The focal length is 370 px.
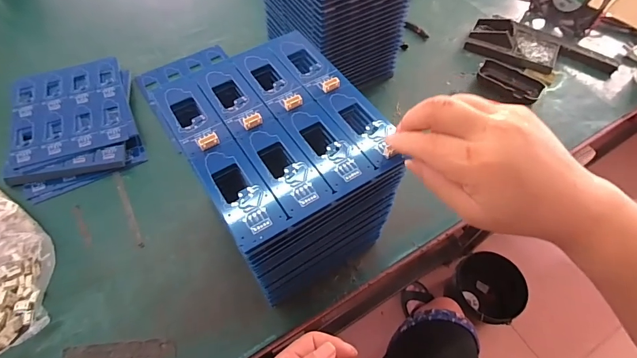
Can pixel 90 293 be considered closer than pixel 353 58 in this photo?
Yes

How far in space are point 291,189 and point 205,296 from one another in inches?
9.97

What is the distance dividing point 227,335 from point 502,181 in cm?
34.2

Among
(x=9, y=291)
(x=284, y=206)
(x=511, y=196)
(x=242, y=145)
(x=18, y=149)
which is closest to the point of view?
(x=511, y=196)

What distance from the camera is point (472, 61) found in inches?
26.92

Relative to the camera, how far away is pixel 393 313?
46.68 inches

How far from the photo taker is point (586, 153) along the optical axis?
642 mm

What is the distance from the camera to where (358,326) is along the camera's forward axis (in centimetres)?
115.8

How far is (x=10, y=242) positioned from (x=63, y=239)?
60 millimetres

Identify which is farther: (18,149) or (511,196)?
(18,149)

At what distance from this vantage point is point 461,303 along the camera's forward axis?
1.058 meters

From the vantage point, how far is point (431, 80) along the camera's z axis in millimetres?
664

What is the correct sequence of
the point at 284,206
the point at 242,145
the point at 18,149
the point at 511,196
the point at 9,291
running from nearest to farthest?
the point at 511,196 → the point at 284,206 → the point at 242,145 → the point at 9,291 → the point at 18,149

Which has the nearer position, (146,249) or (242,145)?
(242,145)

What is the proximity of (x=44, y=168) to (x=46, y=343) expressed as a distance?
0.244m

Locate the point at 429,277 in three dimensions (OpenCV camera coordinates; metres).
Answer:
(0.359, 0.318, 1.195)

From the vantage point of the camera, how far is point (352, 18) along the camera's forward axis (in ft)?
1.694

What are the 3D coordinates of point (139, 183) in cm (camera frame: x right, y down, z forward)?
(-26.1, 0.7, 54.0)

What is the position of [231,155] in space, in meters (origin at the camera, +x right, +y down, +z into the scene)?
(-0.072, -0.019, 0.305)

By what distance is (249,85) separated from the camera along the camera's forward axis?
34.7cm

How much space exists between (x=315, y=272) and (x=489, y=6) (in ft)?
2.195

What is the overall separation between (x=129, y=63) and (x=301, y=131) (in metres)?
0.477

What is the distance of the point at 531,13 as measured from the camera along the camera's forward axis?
75.3 cm
